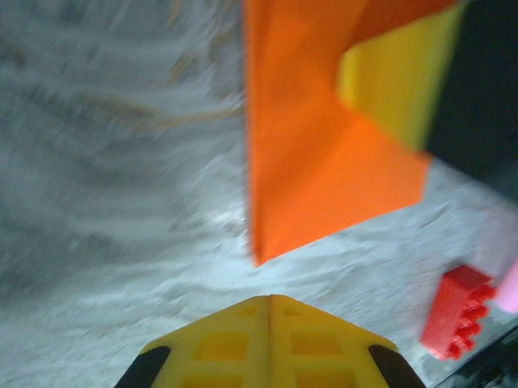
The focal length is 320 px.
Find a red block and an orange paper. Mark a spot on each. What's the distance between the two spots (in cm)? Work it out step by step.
Red block: at (464, 288), depth: about 20.1 cm
Orange paper: at (326, 171), depth: about 12.0 cm
Difference across the image: about 12.6 cm
Depth difference = 20.1 - 12.0 = 8.1 cm
Straight-line distance = sqrt(difference across the image^2 + depth difference^2) = sqrt(12.6^2 + 8.1^2) = 15.0 cm
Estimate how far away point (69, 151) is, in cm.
7.7
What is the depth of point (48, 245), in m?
0.08
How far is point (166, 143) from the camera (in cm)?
8.8
